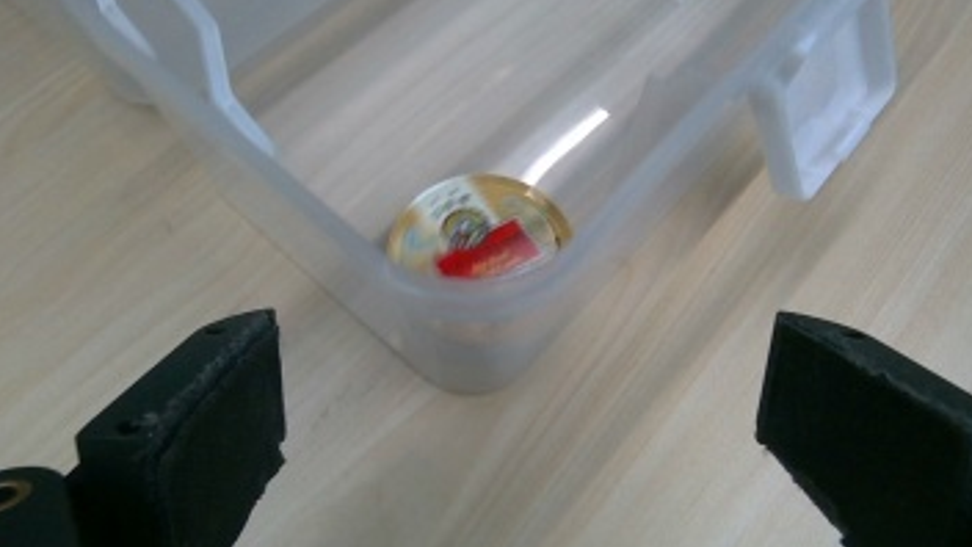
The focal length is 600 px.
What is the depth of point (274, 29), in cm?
30.4
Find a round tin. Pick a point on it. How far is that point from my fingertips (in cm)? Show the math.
Where the fingertips would meet: pixel (520, 344), depth ≈ 11.4 cm
Round tin: pixel (484, 227), depth ≈ 24.4 cm
Ahead = object depth − fingertip depth = 24.4 − 11.4 = 13.0 cm
Right of the fingertips ≈ -0.4 cm
Down from the fingertips ≈ -3.9 cm
Distance = √(ahead² + right² + down²) = √(13.0² + (-0.4)² + (-3.9)²) = 13.6 cm
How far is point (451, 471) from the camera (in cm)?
21.7
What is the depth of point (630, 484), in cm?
21.5
